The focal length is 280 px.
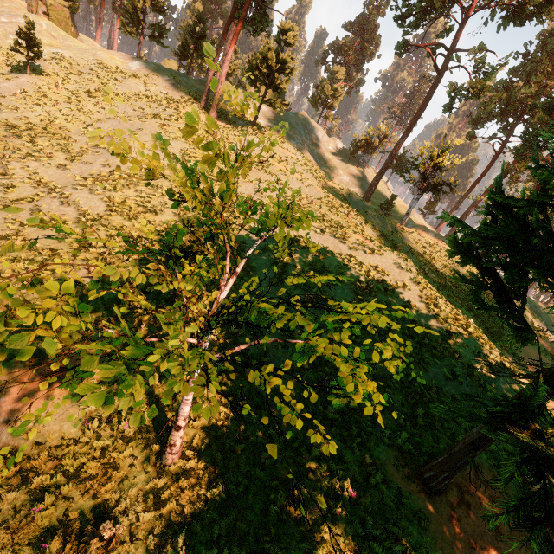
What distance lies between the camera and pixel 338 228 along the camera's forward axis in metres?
17.4

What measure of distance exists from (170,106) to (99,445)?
26.6 meters

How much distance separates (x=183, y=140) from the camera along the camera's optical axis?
19422 mm

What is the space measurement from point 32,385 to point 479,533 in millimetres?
12015

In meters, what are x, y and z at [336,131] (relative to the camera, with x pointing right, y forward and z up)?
(16.52, 77.19, 40.64)

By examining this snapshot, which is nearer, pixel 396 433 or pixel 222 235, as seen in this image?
pixel 222 235

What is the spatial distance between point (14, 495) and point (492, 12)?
42924 mm

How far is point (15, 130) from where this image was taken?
17.2 metres

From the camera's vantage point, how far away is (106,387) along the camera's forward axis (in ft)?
24.6

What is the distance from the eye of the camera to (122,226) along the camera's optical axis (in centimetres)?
1266

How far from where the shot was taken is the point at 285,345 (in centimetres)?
1030

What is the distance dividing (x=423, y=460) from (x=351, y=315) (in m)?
7.60

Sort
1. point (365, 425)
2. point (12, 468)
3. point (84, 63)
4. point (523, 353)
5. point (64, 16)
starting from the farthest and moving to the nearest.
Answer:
1. point (64, 16)
2. point (84, 63)
3. point (523, 353)
4. point (365, 425)
5. point (12, 468)

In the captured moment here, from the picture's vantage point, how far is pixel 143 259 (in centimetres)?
1182

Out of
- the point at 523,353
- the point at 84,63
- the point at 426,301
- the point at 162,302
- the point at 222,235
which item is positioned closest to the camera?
the point at 222,235

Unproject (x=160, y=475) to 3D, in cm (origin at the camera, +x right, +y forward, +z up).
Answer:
(-273, 650, -466)

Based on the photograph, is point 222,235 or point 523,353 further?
point 523,353

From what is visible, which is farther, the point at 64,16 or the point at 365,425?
the point at 64,16

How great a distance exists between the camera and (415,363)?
11.2 m

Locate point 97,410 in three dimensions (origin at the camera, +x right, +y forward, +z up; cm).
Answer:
(-465, 718, -346)

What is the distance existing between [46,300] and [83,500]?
17.1 feet

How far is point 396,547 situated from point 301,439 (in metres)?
2.96

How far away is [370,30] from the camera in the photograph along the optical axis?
5191cm
